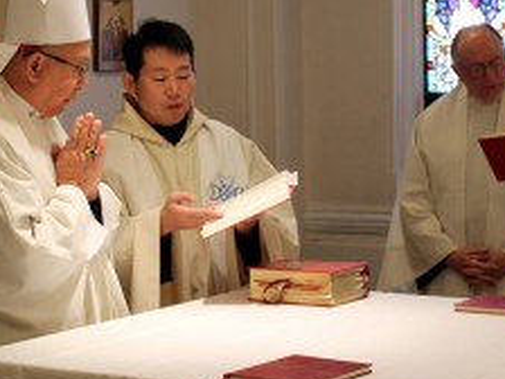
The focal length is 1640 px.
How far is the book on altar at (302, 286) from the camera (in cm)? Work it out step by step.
Edges: (249, 280), (370, 285)
Actual span: about 37.4 cm
Span in pixels = sqrt((370 - 249)^2 + (285 - 280)^2) = 121 px
Distance = focal length * actual span / span in pixels = 1640 * 37.4 / 121 = 506.9 cm
